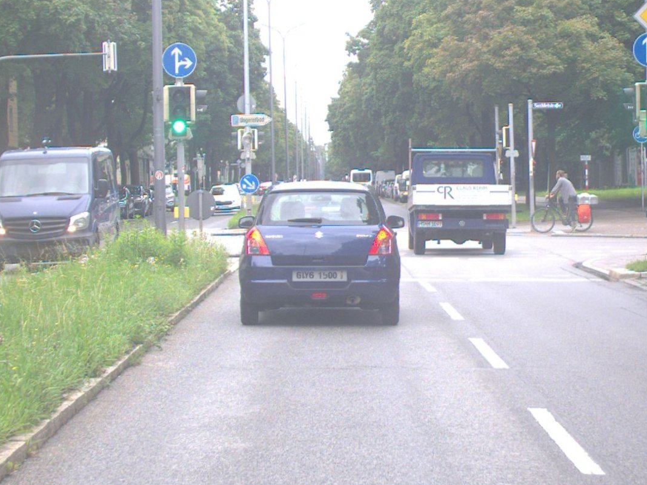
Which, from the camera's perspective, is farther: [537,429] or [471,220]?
[471,220]

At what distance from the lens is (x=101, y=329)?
15364 millimetres

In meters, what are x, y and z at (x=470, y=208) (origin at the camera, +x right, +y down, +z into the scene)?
(2.95, -0.68, 41.53)

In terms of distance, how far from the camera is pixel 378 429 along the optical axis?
501 inches

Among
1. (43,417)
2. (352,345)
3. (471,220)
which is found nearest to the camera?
(43,417)

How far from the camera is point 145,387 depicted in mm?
15089

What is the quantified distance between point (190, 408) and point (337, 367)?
9.97 ft

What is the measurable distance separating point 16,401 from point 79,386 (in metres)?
1.67

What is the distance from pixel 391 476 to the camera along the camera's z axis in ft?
34.7

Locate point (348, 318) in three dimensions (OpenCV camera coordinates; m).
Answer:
(0.27, 0.82, 22.56)

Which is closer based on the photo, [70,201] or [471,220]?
[70,201]

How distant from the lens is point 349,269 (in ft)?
67.6

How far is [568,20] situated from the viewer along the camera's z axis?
69309 millimetres

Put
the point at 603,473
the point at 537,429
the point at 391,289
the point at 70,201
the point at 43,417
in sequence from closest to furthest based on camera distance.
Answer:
the point at 603,473 → the point at 43,417 → the point at 537,429 → the point at 391,289 → the point at 70,201

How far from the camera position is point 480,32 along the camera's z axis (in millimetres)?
71590

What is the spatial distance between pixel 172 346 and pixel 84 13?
51063 millimetres

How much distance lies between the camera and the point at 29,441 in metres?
11.3

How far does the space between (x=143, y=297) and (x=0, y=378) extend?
8516mm

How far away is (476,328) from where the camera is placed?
68.7 feet

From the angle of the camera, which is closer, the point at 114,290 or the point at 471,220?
the point at 114,290

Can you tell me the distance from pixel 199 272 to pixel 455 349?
724cm

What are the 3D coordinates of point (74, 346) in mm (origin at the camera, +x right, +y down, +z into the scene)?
(-1678, 694, 14041)

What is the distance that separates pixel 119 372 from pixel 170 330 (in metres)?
3.62
